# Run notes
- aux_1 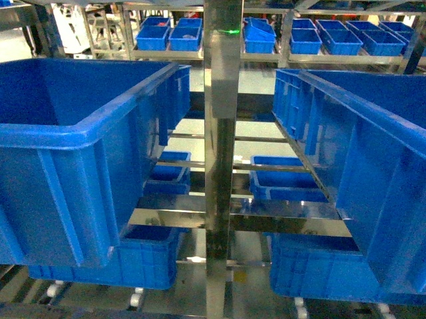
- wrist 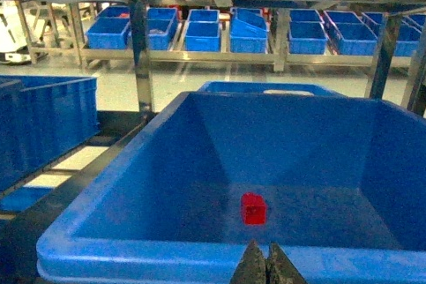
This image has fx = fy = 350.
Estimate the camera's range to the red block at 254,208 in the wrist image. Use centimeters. 53.2 centimeters, roughly.
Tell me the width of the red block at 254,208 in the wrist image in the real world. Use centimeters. About 4.2 centimeters, judging by the image.
